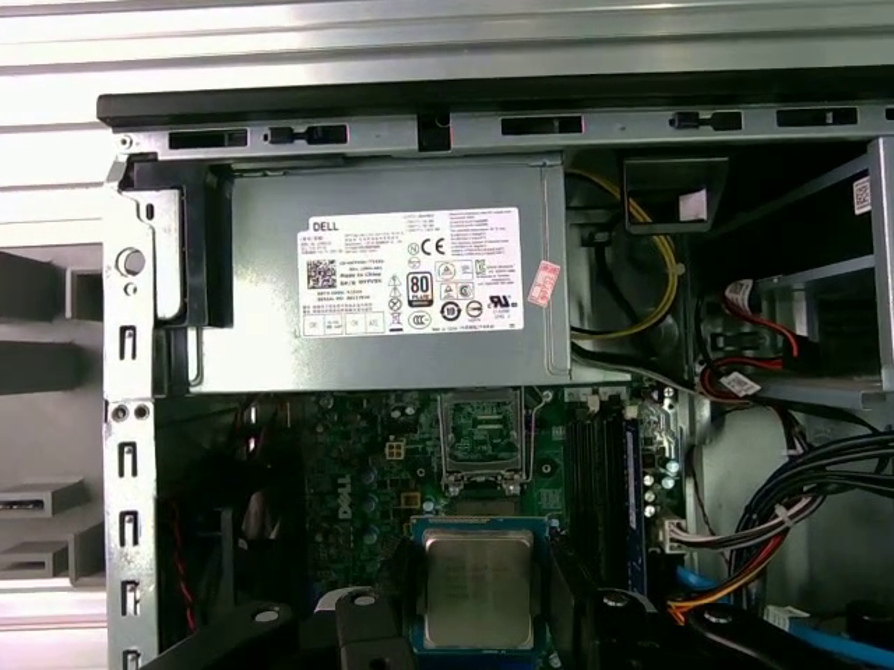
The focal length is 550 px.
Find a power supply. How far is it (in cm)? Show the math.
Position in the image: (391, 222)
Endpoints: (234, 279), (562, 268)
Span in the image = √((562 − 234)² + (279 − 268)²) = 328 px
Physical span ≈ 11.5 cm
Distance from the camera = focal length × physical span / span in the image = 550 × 11.5 / 328 = 19.3 cm
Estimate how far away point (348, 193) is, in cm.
19.3
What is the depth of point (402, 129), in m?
0.184
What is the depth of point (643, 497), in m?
0.296
